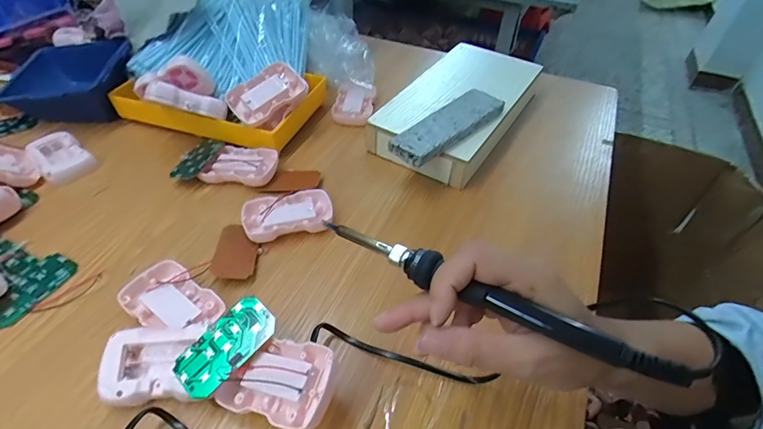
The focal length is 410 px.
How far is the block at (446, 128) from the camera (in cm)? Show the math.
Opposite edges: (398, 157), (496, 97)
True span: about 13.1 cm
Apparent span = sqrt((496 - 398)^2 + (157 - 97)^2) = 115 px
Depth = focal length * true span / apparent span = 410 * 13.1 / 115 = 46.7 cm
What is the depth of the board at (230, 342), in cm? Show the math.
Opposite edges: (182, 387), (267, 307)
True span: about 8.4 cm
Apparent span = sqrt((267 - 182)^2 + (387 - 307)^2) = 117 px
Depth = focal length * true span / apparent span = 410 * 8.4 / 117 = 29.4 cm
